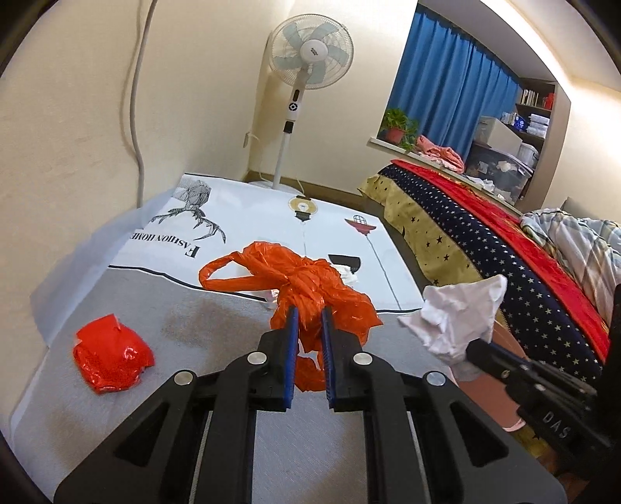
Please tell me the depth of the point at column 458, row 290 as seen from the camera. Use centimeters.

17.3 cm.

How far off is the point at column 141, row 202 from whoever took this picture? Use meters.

Around 0.316 m.

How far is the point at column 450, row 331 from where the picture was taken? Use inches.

Looks like 6.2 in.

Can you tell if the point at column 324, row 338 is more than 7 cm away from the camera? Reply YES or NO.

YES

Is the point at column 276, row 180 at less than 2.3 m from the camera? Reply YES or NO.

YES

